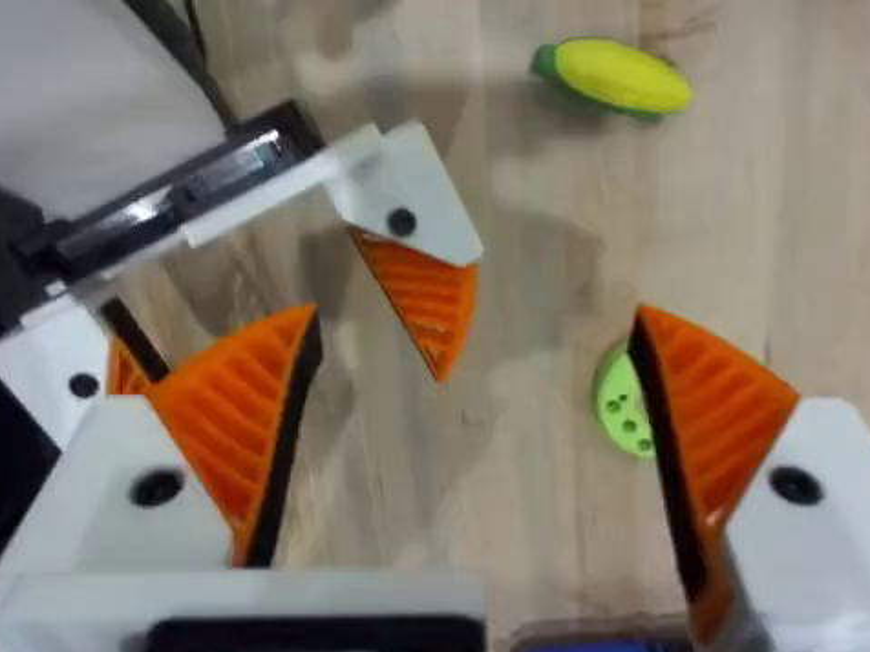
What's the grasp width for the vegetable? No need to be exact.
I'd say 3 centimeters.
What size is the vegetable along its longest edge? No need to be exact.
My estimate is 9 centimeters.
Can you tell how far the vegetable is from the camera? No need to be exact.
36 centimeters or so.
